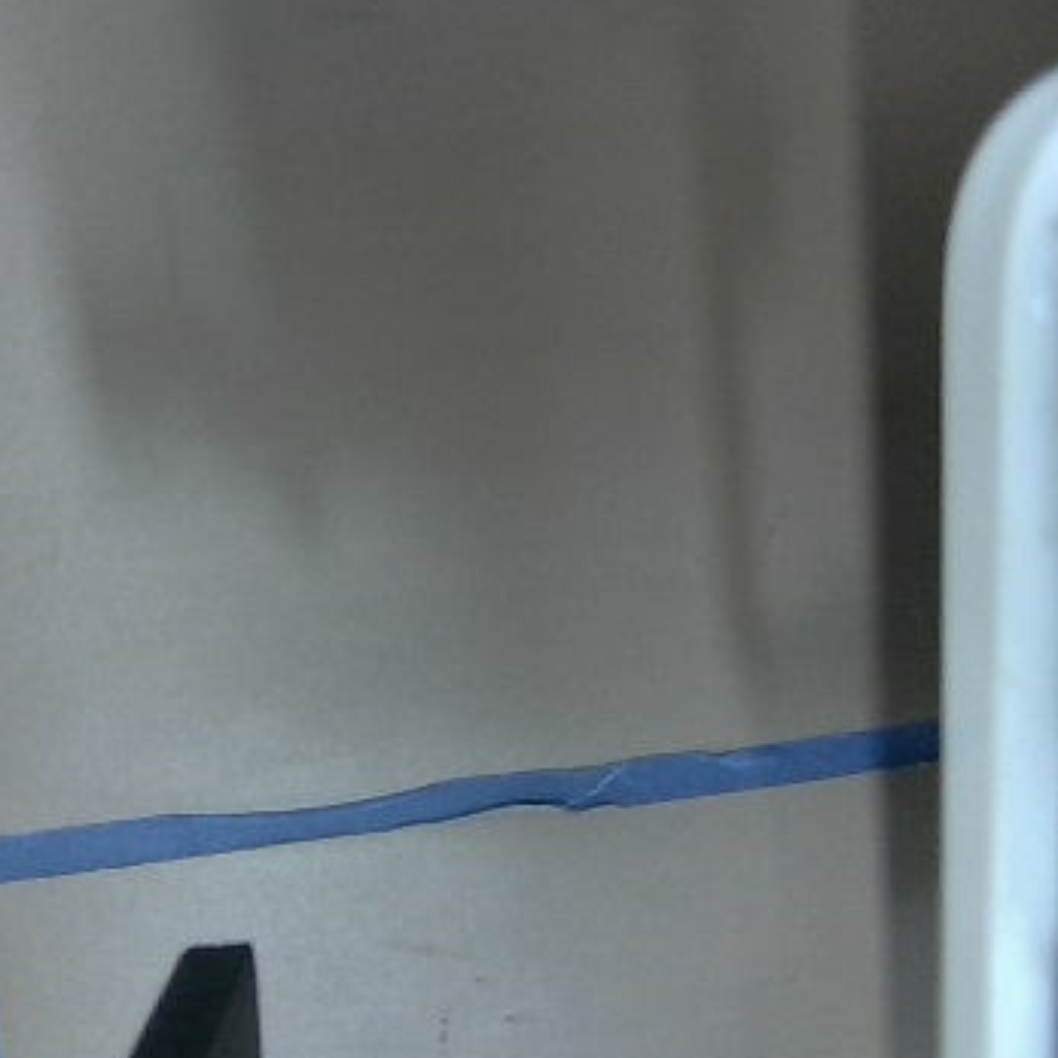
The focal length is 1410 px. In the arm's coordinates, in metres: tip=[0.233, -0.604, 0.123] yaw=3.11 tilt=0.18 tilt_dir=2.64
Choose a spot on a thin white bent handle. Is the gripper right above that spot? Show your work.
Thin white bent handle: pixel (1044, 178)
Going straight down, the gripper lands at: (494, 640)
Offset right in the picture ≈ 0.046 m
Offset up in the picture ≈ 0.089 m
Picture right, in the arm's axes = (cos(yaw), sin(yaw)) = (cos(3.11), sin(3.11)) = (-1.000, 0.032)
Picture up, in the arm's axes = (-sin(yaw), cos(yaw)) = (-0.032, -1.000)
Move = offset right × picture right + offset up × picture up = 0.046 × (-1.000, 0.032) + 0.089 × (-0.032, -1.000) = (-0.049, -0.088) m
Goal = tip + move = (0.233, -0.604) + (-0.049, -0.088) = (0.184, -0.692) m
Length of the move = √((-0.049)² + (-0.088)²) = 0.101 m
Lined up (within 0.02 m)? 0.101 ≥ 0.02, so no
